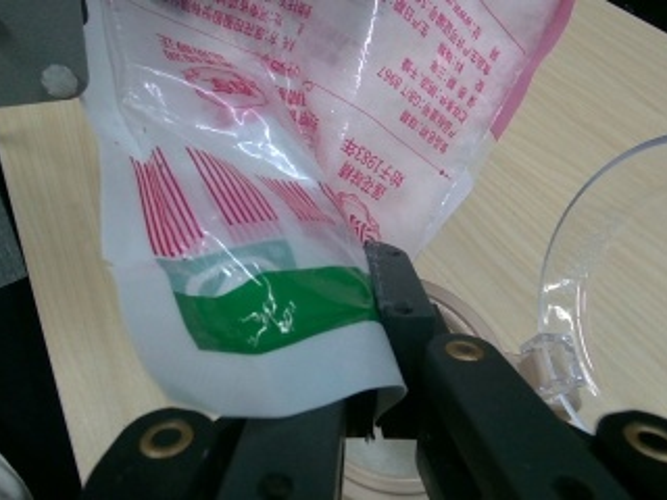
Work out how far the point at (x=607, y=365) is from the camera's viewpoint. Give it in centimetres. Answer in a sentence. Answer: Along the camera's viewing axis, the point at (x=607, y=365) is 25.2 cm out.
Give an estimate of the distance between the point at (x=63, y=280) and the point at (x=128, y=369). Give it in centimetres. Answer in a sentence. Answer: The 3D distance between the point at (x=63, y=280) and the point at (x=128, y=369) comes to 7.6 cm.
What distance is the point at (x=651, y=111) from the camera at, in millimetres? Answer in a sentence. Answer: Measured from the camera, the point at (x=651, y=111) is 384 mm away.
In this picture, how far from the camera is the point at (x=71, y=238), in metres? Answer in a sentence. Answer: From where the picture was taken, the point at (x=71, y=238) is about 0.285 m away.
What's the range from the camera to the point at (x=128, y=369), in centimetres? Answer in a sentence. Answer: In this image, the depth of the point at (x=128, y=369) is roughly 23.9 cm.
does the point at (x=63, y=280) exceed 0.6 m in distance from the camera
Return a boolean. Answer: False
